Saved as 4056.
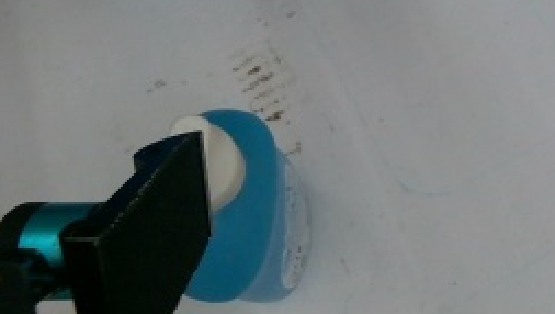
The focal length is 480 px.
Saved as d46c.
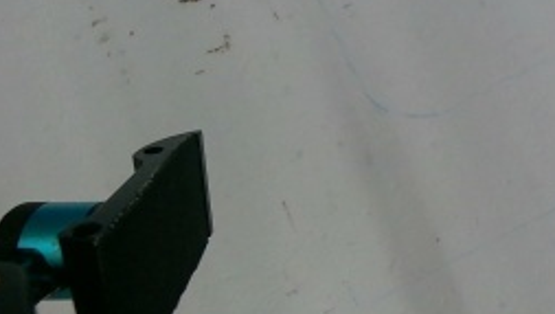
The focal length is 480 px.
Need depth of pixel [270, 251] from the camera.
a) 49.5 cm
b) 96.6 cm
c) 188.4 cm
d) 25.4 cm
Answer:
d)
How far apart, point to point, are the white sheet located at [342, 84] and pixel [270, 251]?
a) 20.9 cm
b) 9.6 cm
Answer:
b)
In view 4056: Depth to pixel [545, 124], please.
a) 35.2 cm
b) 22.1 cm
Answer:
a)
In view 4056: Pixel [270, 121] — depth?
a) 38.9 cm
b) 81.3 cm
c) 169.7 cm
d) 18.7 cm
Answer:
a)
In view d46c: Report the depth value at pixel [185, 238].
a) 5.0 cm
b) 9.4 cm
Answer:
b)
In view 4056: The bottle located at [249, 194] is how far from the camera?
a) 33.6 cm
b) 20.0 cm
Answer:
b)
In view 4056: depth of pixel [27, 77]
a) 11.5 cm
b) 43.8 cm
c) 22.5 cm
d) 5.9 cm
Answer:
b)
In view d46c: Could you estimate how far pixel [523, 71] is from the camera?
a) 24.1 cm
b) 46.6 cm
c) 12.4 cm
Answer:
a)
